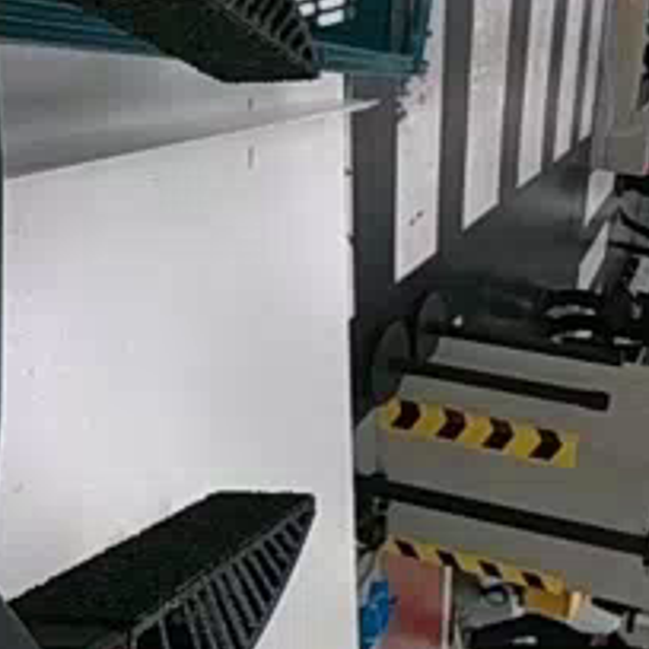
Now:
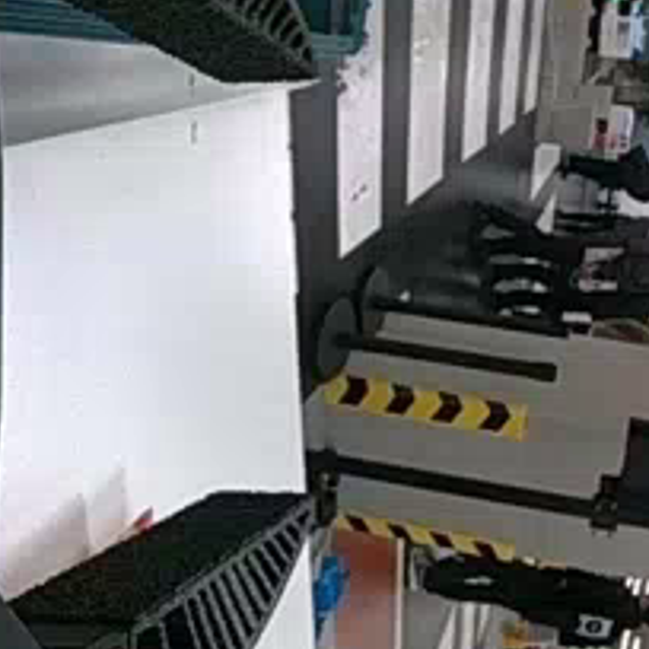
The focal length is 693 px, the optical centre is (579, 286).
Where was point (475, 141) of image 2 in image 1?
[530, 167]
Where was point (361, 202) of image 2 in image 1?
[417, 227]
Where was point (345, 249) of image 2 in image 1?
[400, 274]
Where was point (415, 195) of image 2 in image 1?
[470, 221]
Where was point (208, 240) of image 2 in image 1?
[260, 265]
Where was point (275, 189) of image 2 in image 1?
[330, 214]
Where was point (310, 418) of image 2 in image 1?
[361, 442]
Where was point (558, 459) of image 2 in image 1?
[609, 491]
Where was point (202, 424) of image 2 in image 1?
[249, 456]
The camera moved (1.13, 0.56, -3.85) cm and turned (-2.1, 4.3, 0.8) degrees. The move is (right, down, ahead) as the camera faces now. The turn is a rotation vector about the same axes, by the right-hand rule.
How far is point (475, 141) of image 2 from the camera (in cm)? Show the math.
Same point in image 1: (530, 167)
Lens distortion: small
With the camera's turn undone = (530, 167) rotated by (2.1, -4.3, -0.8) degrees = (475, 141)
Parallax in x = 475 − 475 = 0 px, too small to triangulate
Depth ≈ 444.2 cm
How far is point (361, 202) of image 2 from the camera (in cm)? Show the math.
Same point in image 1: (417, 227)
Lens distortion: small
With the camera's turn undone = (417, 227) rotated by (2.1, -4.3, -0.8) degrees = (359, 203)
Parallax in x = 359 − 361 = -2 px, too small to triangulate
Depth ≈ 276.5 cm
